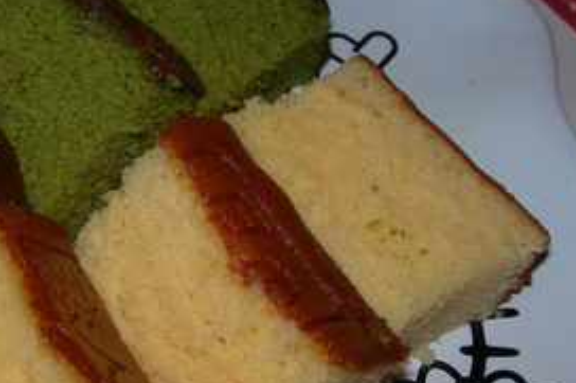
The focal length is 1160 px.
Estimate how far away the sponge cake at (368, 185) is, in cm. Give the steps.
Edge pixels: (293, 95), (495, 311)
Physical span ≈ 6.6 cm
Span in pixels = √((495 − 293)² + (311 − 95)²) = 296 px
Distance = focal length × physical span ÷ span in pixels = 1160 × 6.6 ÷ 296 = 25.9 cm
